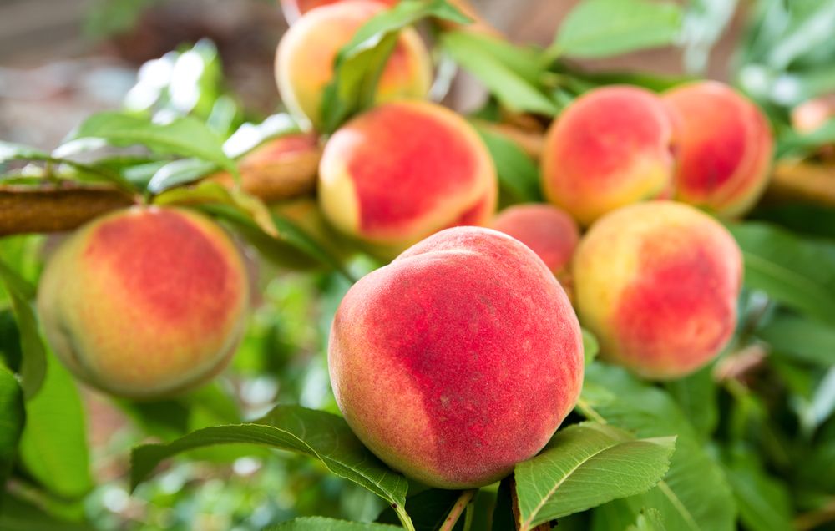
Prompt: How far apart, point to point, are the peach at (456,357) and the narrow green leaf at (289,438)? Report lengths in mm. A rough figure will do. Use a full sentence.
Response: The vector from the peach at (456,357) to the narrow green leaf at (289,438) has a length of 52 mm.

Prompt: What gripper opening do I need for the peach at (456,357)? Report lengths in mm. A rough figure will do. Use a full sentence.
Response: A grasp on the peach at (456,357) requires a jaw opening of about 71 mm.

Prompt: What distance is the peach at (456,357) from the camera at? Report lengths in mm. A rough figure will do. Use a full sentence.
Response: The camera sees the peach at (456,357) at a depth of 276 mm.

